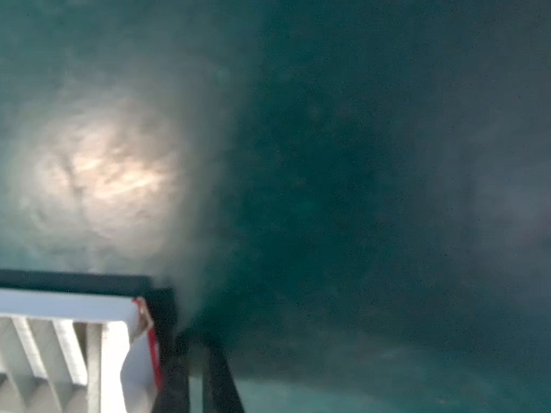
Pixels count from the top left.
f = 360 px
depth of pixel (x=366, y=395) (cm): 10.0
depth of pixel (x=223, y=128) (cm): 6.5
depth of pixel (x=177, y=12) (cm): 5.5
